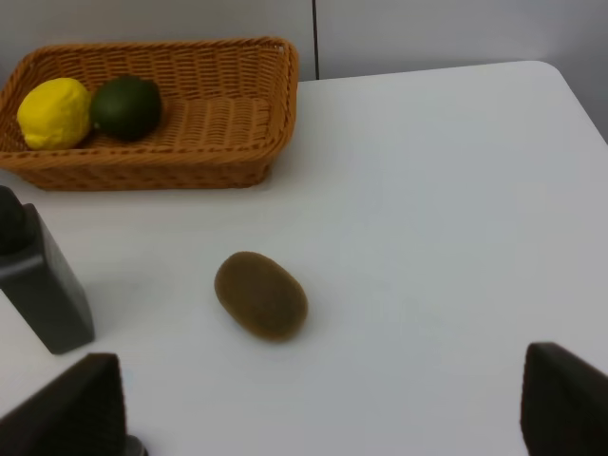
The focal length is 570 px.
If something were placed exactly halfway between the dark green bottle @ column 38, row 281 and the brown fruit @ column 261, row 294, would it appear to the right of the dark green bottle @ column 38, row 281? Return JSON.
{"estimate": "yes"}

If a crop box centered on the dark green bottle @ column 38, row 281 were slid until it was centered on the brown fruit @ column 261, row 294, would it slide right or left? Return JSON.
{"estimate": "right"}

